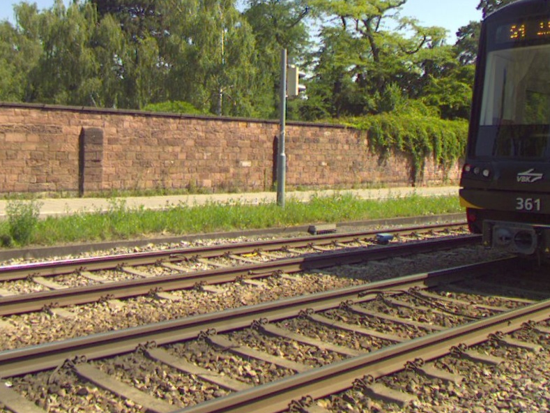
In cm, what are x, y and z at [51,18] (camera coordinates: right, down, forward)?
(-1581, -1281, 4686)

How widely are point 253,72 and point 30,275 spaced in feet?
109

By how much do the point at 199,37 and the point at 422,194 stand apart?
31349 millimetres

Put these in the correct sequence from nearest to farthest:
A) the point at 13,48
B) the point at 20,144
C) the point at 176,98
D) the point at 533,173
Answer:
the point at 533,173
the point at 20,144
the point at 176,98
the point at 13,48

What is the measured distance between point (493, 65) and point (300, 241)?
3.83m

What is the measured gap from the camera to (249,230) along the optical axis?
11.7 metres

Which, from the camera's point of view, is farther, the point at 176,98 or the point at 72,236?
the point at 176,98

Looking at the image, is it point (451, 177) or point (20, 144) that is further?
point (20, 144)

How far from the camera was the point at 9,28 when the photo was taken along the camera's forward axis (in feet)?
203

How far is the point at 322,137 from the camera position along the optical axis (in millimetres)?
22790

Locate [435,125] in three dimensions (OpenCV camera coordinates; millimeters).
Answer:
(1903, -948, 8743)

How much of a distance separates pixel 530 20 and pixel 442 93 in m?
1.24

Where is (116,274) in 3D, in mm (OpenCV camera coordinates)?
(-1948, 805, 8320)

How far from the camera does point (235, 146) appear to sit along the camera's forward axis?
19811 mm

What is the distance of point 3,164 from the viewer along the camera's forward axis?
47.2 ft

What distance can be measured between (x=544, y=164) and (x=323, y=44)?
5202 cm

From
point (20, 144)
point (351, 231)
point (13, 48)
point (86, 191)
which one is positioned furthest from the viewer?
point (13, 48)

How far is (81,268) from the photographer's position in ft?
27.2

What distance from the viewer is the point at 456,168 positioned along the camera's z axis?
8224 mm

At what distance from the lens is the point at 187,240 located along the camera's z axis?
10702 mm

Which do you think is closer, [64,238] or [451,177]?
[451,177]

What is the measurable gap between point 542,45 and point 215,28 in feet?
102

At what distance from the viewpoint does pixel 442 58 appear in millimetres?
8878
